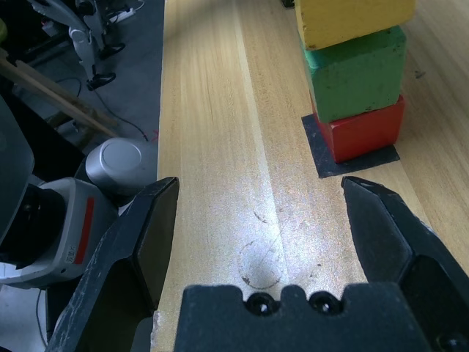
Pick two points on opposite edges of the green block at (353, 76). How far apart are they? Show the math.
True size ~ 4.2 cm
Opposite edges: (309, 86), (403, 65)
Size in the image = sqrt((403 - 309)**2 + (86 - 65)**2) = 96 px
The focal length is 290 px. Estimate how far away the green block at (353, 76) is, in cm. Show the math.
Depth = focal length * true size / size in the image = 290 * 4.2 / 96 = 12.7 cm
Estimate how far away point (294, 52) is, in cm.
25.1
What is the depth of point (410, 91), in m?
0.20
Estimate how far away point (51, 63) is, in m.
2.33
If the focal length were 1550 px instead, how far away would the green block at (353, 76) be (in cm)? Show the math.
Depth = focal length * true size / size in the image = 1550 * 4.2 / 96 = 67.8 cm
